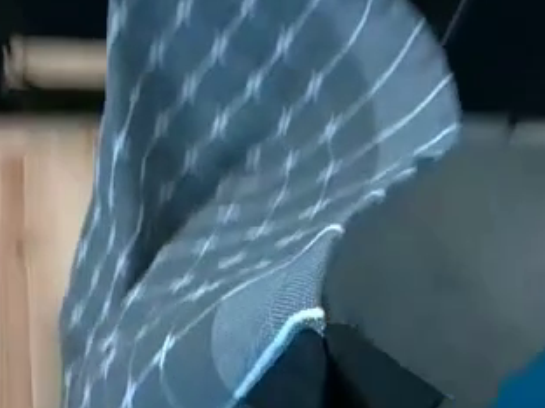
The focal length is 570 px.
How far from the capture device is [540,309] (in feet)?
5.98

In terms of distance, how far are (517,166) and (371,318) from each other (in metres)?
1.13

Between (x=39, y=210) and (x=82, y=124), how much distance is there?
0.554 ft

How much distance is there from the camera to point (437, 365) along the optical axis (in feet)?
5.21

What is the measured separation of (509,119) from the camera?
2.43 metres

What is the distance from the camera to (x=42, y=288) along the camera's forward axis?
61.2 centimetres

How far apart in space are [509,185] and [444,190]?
32.0 centimetres

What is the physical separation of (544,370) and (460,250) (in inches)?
36.15

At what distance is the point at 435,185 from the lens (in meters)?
2.15

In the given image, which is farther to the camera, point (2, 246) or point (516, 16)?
point (516, 16)

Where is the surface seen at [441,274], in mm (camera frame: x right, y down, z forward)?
(553, 234, 1838)

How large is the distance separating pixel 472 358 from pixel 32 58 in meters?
1.39

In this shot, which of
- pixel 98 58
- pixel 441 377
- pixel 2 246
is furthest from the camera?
pixel 441 377

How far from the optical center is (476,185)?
86.97 inches

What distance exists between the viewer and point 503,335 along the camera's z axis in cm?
171.4

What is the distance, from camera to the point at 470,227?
2029 mm

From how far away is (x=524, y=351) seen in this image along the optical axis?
169.2 centimetres

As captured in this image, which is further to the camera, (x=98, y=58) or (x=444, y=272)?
(x=444, y=272)

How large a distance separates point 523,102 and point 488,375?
1271mm

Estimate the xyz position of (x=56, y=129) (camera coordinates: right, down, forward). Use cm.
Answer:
(-29.5, -10.0, 78.5)

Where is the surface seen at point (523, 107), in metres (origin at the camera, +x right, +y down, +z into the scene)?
(1.050, -0.402, 2.392)

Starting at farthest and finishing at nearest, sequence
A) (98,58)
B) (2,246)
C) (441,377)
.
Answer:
(441,377) > (98,58) > (2,246)

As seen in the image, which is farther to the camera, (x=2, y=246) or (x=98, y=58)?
(x=98, y=58)
